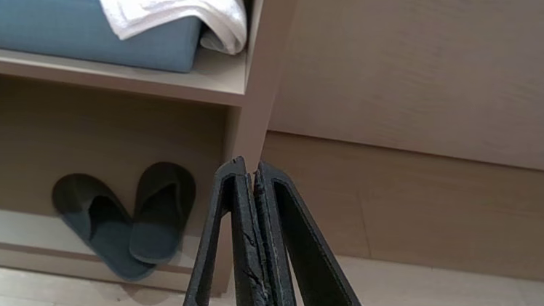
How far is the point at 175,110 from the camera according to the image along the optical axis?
1.109m

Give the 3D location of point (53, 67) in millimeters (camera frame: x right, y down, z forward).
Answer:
(-266, -105, 552)

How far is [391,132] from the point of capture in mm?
1263

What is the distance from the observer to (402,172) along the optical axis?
1230 mm

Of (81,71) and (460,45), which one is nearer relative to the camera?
(81,71)

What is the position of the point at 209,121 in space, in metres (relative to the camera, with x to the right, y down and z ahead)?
(-0.152, -0.074, 1.111)

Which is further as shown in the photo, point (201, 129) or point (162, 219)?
point (201, 129)

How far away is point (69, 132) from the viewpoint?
0.979m

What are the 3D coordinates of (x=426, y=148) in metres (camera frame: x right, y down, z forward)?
(0.400, -0.009, 1.298)

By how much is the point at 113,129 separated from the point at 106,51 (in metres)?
0.482

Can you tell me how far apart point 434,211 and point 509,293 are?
0.767 ft

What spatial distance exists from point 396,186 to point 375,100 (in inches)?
8.48

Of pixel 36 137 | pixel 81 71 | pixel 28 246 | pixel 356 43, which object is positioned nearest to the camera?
pixel 81 71

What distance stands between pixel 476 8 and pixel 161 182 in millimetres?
744

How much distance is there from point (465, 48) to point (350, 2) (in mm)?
287

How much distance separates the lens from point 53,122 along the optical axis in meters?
0.993

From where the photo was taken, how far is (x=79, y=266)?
2.574ft

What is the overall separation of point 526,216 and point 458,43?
453 mm

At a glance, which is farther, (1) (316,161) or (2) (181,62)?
(1) (316,161)

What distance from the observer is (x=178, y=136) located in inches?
41.24

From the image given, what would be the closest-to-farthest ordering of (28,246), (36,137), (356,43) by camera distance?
(28,246) → (36,137) → (356,43)

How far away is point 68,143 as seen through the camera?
3.132 feet

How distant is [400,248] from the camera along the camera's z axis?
3.390 ft
